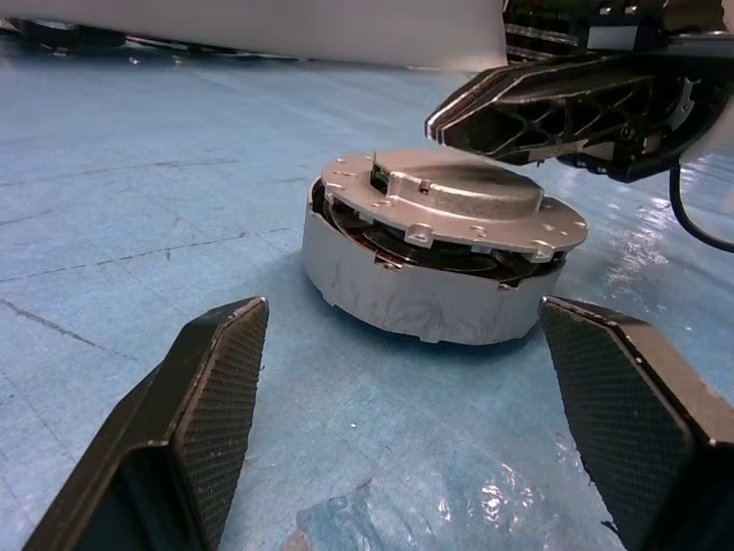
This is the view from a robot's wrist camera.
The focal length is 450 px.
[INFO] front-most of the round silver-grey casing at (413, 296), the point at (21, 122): The round silver-grey casing at (413, 296).
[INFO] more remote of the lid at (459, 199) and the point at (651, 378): The lid at (459, 199).
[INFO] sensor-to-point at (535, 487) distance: 111mm.
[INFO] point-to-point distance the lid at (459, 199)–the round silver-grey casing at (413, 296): 32mm.
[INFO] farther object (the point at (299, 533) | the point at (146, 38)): The point at (146, 38).
